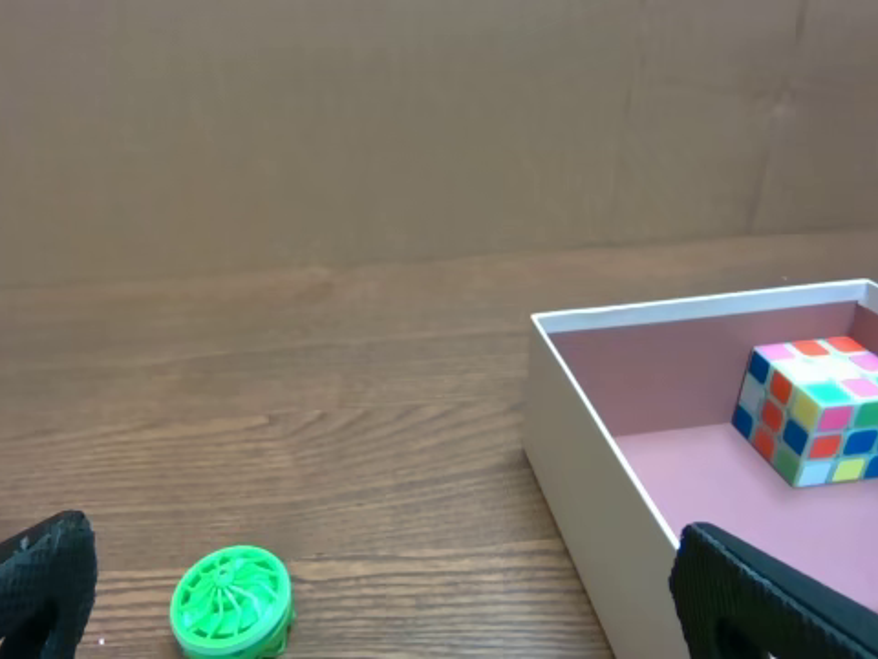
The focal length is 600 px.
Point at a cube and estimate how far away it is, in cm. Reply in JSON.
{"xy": [831, 405], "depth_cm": 28.5}
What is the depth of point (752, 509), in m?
0.303
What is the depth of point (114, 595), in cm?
28.2
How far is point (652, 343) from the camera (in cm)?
31.9
